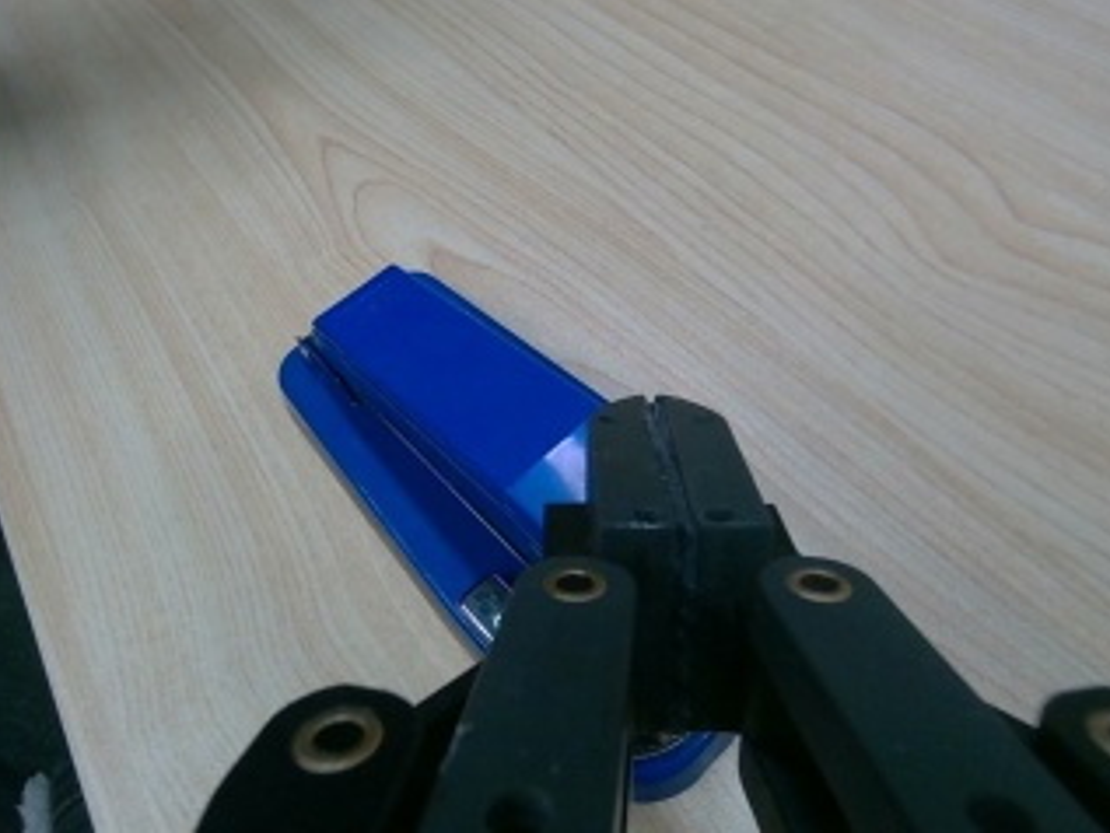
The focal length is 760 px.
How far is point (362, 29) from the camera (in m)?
0.290
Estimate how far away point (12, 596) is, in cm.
24.9
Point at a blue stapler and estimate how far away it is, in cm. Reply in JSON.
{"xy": [442, 411], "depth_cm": 16.0}
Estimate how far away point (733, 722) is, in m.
0.080
